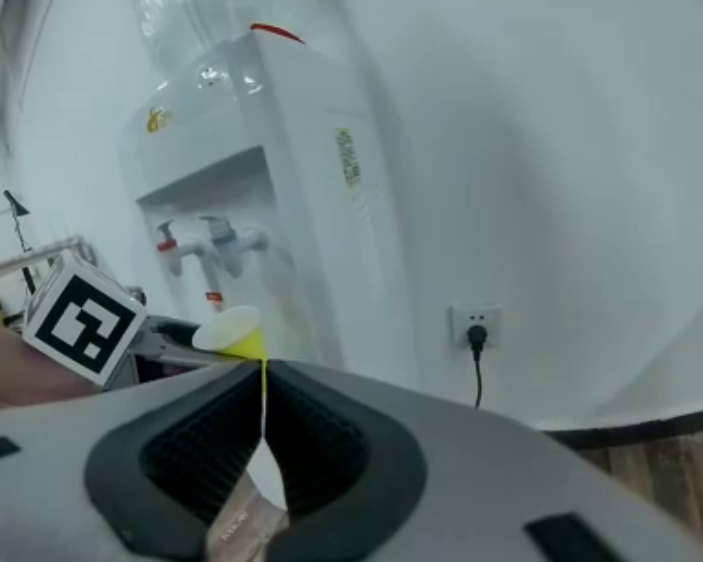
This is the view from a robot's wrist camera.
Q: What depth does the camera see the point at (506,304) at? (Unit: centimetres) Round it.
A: I'd estimate 48 centimetres.
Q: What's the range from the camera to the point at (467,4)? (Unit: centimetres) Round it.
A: Somewhere near 28 centimetres.
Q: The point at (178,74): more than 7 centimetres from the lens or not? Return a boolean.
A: true
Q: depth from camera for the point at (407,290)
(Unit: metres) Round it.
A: Its depth is about 0.50 metres.
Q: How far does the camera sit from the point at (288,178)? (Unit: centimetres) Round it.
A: About 20 centimetres from the camera.
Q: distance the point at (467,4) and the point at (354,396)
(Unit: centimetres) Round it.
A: About 50 centimetres apart.
